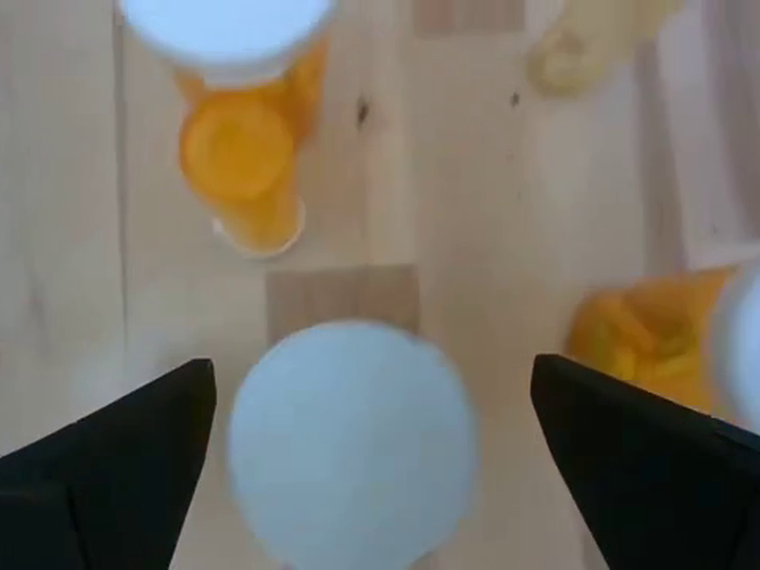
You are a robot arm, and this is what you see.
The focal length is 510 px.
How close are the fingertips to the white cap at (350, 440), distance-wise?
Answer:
Something like 2.3 centimetres.
